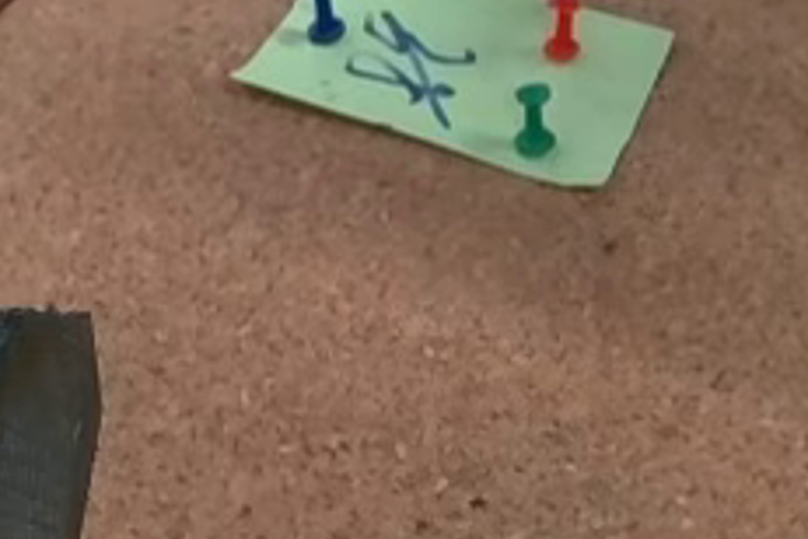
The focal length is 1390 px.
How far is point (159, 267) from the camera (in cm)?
23.0
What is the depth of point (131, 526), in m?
0.197
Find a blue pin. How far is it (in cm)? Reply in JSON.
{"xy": [327, 29], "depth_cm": 27.1}
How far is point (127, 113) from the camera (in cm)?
25.6
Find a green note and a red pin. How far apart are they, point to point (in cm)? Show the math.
Green note: at (435, 57), depth ≈ 27.1 cm
Red pin: at (557, 47), depth ≈ 27.2 cm
Gap in the image plane ≈ 2.4 cm
Depth gap = 27.2 − 27.1 = 0.1 cm
Straight-line distance = √(gap in the image plane² + depth gap²) = √(2.4² + 0.1²) = 2.4 cm
